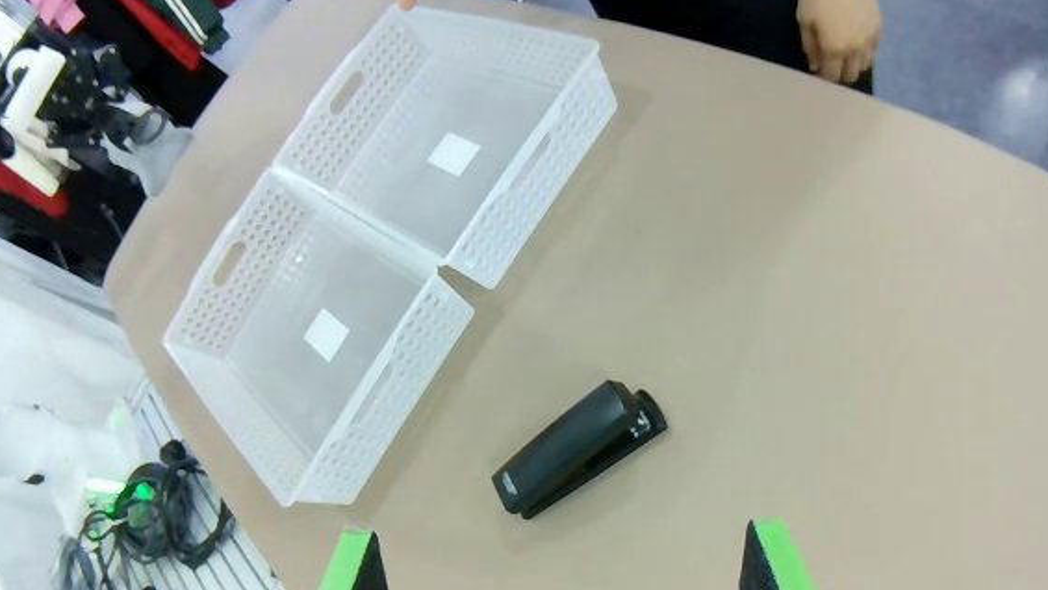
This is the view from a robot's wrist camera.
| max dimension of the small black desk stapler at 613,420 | 4.7 inches |
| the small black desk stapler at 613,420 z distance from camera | 16.4 inches |
